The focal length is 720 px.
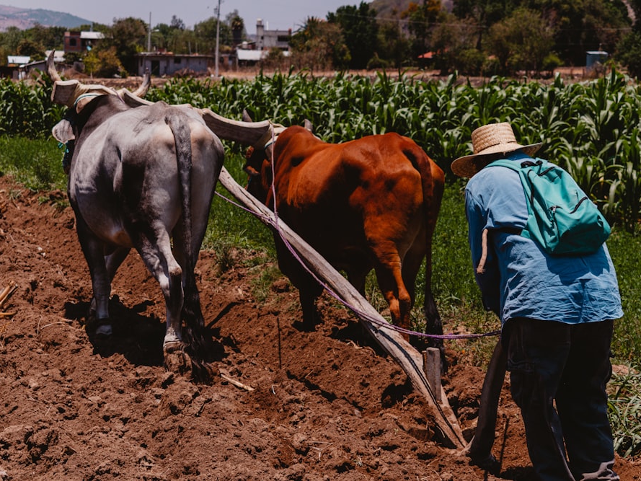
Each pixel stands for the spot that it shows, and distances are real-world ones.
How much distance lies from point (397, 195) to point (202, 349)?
203 centimetres

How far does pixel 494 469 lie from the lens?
4462mm

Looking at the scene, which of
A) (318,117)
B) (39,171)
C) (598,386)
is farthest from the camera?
(318,117)

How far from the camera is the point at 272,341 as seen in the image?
22.5ft

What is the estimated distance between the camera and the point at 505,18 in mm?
68395

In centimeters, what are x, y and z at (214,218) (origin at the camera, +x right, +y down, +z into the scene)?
(-152, -31, 1031)

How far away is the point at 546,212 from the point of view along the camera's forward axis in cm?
388

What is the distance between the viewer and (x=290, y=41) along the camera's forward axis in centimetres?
7965

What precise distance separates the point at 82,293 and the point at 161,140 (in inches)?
120

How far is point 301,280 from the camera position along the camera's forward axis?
6987mm

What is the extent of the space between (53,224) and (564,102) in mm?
8794

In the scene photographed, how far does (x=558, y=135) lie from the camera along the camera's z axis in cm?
1239

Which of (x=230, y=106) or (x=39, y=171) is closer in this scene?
(x=39, y=171)

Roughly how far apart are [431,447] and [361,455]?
1.68ft

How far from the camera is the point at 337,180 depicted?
622 cm

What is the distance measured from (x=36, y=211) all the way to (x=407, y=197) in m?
7.65

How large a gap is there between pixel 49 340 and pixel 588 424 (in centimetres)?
457

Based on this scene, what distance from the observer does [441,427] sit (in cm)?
478

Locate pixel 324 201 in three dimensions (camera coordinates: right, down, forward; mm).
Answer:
(32, -347, 6407)

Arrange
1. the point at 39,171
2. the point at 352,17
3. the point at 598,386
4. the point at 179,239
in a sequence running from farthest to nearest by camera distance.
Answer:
the point at 352,17 > the point at 39,171 > the point at 179,239 > the point at 598,386

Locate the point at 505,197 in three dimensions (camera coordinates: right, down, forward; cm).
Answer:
(102, -24, 399)

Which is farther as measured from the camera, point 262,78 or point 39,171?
point 262,78

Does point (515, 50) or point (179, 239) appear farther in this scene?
point (515, 50)
